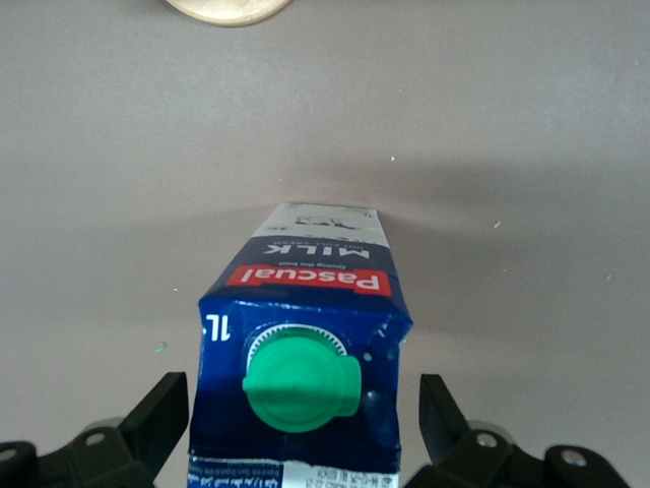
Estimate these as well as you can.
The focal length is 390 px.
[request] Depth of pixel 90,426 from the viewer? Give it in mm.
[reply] 371 mm
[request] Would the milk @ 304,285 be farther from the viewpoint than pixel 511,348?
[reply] no
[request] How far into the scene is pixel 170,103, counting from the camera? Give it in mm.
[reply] 288 mm
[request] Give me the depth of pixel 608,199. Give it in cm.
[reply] 29.7 cm
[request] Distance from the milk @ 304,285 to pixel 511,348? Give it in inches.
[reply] 10.4 in
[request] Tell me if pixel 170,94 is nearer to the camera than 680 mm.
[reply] yes
